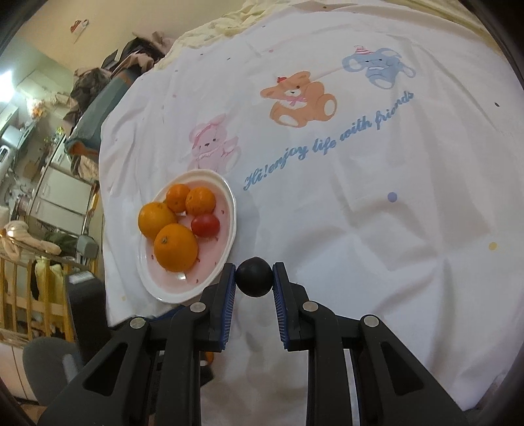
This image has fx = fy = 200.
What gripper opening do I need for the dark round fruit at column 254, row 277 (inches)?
I'd estimate 0.9 inches.
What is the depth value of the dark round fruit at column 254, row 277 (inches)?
About 4.3 inches from the camera.
